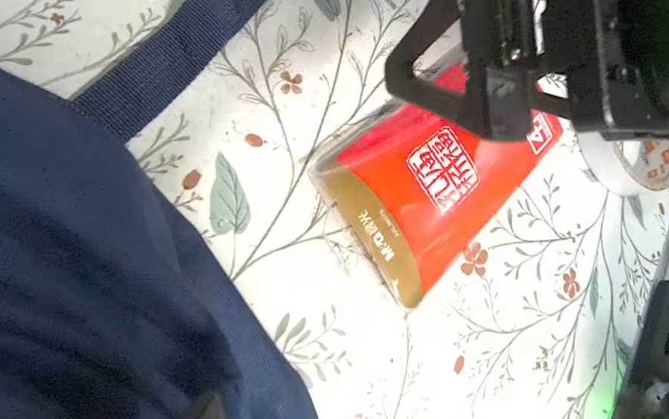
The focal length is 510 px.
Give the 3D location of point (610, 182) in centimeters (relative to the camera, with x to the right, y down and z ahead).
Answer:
(19.4, -1.7, 32.9)

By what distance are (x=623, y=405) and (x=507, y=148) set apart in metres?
0.210

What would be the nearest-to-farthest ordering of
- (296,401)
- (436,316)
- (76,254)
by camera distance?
(76,254) → (296,401) → (436,316)

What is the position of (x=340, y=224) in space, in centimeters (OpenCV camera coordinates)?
(0.5, 0.6, 24.7)

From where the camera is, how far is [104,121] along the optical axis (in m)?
0.211

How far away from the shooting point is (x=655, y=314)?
333mm

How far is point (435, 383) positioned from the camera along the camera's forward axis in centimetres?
25.8

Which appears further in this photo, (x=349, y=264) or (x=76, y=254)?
(x=349, y=264)

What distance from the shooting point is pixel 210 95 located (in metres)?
0.230

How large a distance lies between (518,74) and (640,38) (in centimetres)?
4.4

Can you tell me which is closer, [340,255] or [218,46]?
[218,46]

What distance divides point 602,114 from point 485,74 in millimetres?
38

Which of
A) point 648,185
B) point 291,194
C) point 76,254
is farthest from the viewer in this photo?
point 648,185

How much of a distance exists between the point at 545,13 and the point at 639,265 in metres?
0.256

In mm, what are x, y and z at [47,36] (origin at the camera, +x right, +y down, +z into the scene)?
(-107, -63, 207)

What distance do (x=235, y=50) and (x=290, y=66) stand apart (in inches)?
1.04

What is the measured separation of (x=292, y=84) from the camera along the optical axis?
0.246 m

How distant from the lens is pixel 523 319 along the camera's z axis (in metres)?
0.286

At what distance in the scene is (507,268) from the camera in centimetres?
28.6

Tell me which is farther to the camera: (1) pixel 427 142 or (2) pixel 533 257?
(2) pixel 533 257

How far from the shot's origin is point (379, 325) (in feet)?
0.819

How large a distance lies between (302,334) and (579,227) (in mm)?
194

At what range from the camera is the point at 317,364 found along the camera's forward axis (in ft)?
0.774
